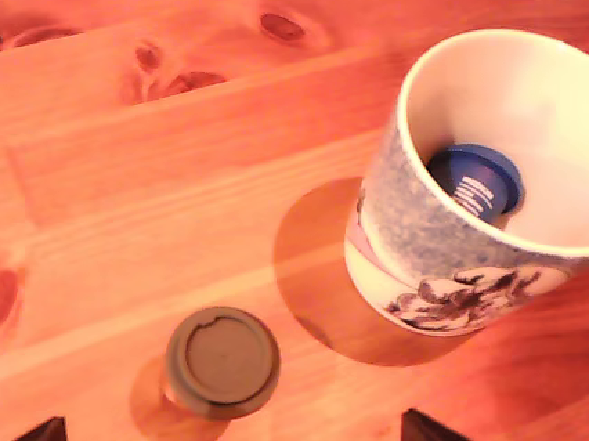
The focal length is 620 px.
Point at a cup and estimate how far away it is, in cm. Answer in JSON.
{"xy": [520, 94], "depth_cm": 21.7}
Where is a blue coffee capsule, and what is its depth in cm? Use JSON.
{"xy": [473, 172], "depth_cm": 23.3}
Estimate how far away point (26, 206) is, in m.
0.254
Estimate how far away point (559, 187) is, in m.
0.225
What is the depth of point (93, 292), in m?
0.241
